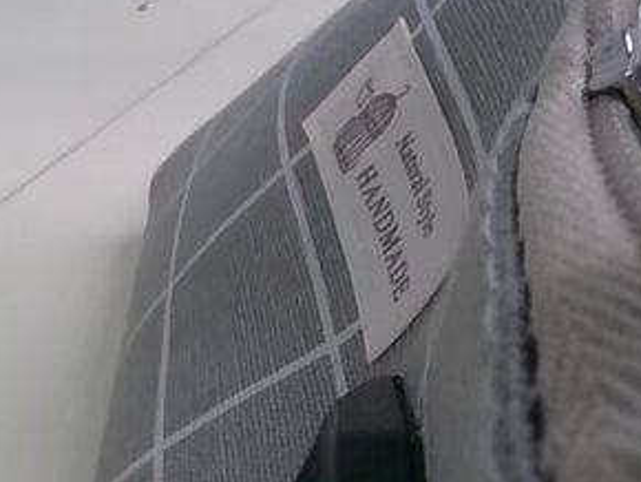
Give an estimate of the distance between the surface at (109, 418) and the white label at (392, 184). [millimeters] 81 millimeters
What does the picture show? A close-up of grey fabric with a white grid pattern and a sewn-on label, next to a zipper and a pale surface.
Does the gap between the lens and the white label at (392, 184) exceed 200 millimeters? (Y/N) N
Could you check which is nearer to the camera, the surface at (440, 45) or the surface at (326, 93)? The surface at (440, 45)
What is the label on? The grey checked fabric.
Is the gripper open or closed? It isn't clear from this view whether the gripper is open or closed.
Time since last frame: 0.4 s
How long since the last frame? 0.4 s
